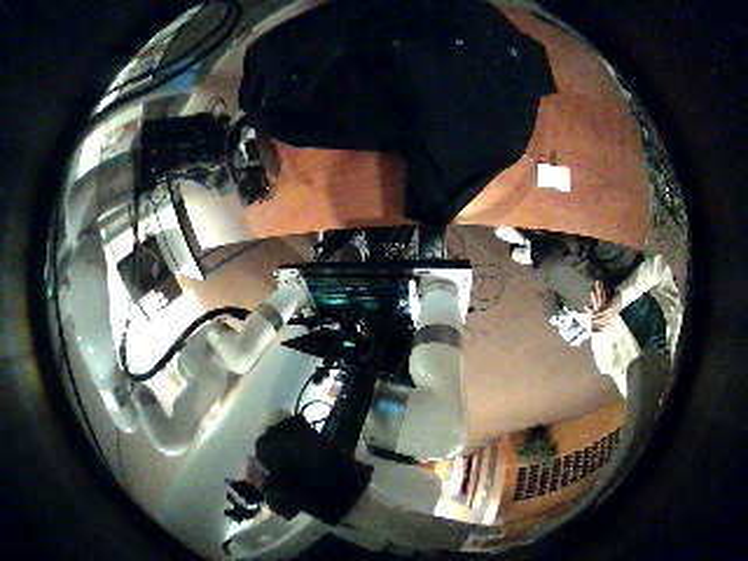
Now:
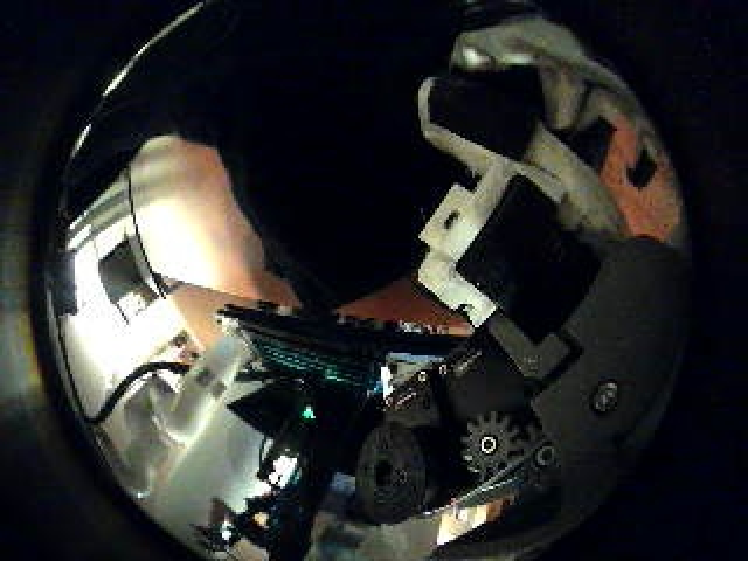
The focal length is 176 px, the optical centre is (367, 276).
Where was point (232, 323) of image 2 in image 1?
[292, 273]
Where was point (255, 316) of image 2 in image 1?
[313, 265]
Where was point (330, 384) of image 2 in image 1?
[370, 311]
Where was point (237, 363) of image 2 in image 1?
[292, 307]
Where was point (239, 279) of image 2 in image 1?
[326, 218]
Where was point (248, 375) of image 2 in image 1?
[299, 320]
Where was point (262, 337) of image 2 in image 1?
[318, 279]
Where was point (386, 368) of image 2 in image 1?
[412, 281]
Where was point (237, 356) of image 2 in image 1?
[294, 298]
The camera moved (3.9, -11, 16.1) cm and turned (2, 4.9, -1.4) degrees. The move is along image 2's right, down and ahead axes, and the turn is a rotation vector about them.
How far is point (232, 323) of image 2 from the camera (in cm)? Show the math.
In image 1: (292, 273)
Lens distortion: too large to triangulate
Depth ~ 35.2 cm
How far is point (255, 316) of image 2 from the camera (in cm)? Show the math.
In image 1: (313, 265)
Lens distortion: too large to triangulate
Depth ~ 34.6 cm
